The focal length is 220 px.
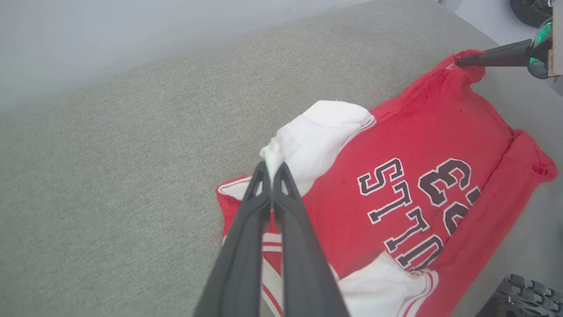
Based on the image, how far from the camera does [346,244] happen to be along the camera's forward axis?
0.723 feet

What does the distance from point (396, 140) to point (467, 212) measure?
4.76 inches

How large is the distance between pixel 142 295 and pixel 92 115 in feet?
0.768

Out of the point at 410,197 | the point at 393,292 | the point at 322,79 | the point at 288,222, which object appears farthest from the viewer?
the point at 322,79

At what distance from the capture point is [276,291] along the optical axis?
0.639 feet

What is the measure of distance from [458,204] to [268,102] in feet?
0.897

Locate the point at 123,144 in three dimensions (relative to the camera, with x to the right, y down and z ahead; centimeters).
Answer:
(-18.7, -0.7, 25.3)

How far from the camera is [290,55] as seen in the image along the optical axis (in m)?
0.356

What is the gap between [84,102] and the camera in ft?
0.947

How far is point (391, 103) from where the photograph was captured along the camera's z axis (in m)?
0.307

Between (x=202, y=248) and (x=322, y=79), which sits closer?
(x=202, y=248)

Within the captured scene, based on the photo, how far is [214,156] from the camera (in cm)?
25.3

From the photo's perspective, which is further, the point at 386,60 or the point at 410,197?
the point at 386,60

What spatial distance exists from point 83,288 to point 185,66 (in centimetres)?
29.8

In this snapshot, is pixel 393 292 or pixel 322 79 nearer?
pixel 393 292

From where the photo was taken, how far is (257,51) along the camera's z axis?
359mm

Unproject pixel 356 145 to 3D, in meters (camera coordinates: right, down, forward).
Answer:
(0.095, -0.007, 0.272)

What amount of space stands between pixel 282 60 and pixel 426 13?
39.3 centimetres

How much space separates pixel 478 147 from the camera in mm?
299

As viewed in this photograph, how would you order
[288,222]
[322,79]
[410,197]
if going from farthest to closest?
[322,79] → [410,197] → [288,222]

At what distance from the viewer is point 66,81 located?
44.3 cm

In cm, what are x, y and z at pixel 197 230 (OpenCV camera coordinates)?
(-8.3, 8.0, 21.4)

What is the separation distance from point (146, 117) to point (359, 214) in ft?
0.935
